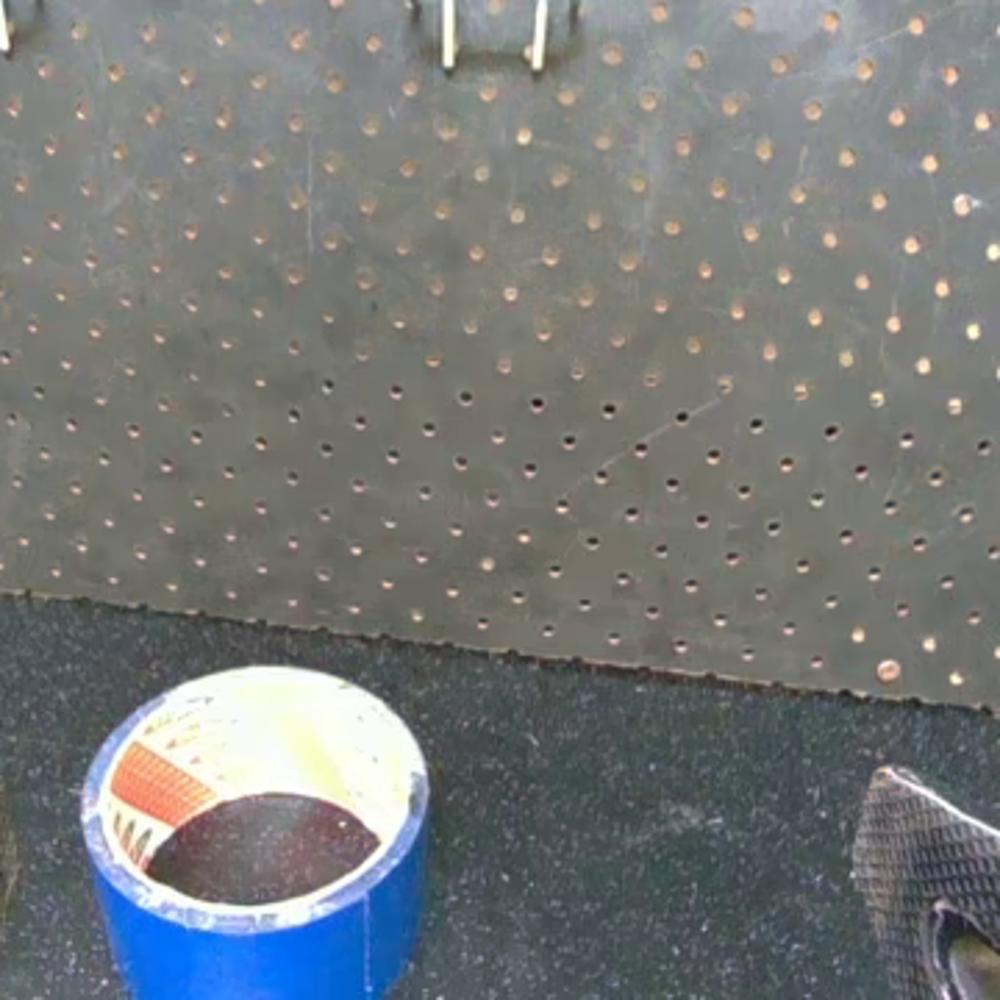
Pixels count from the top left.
Would a gripper starting at the right edge of the image have less or more risk of hitting the pegboard at pixel (751, 348) than one at the left edge?
Answer: More
From the middle of the image, which direction, left or right, should a sideways sweep go so that it reaches the border having never met the tape roll?
Answer: Right
Suppose another picture is butted against this photo's left edge. Is the tape roll nearer that shared border than the opposite edge?
Answer: Yes
